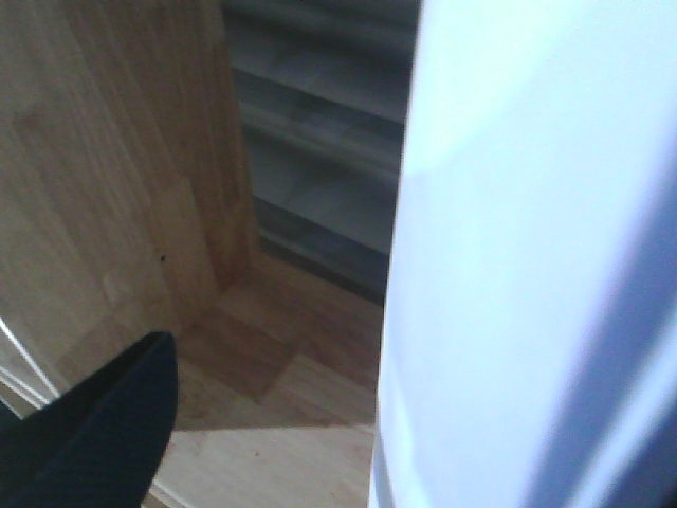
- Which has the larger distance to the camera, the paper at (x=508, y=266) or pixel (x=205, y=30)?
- Pixel (x=205, y=30)
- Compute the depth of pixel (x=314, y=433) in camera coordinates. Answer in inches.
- Approximately 18.4 in
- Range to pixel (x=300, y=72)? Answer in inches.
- Approximately 20.9 in
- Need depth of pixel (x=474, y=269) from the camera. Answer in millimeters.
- Approximately 80 mm
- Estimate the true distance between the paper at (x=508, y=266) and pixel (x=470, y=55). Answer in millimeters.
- Approximately 29 mm
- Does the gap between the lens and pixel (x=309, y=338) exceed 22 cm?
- Yes
